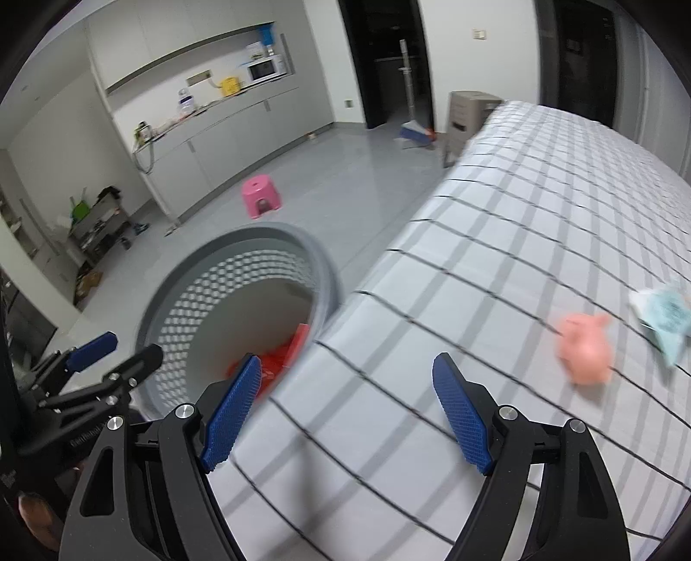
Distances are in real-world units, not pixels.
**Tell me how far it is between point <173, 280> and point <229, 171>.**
229 centimetres.

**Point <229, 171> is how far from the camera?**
210 centimetres.

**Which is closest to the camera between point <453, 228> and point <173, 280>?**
Point <453, 228>.

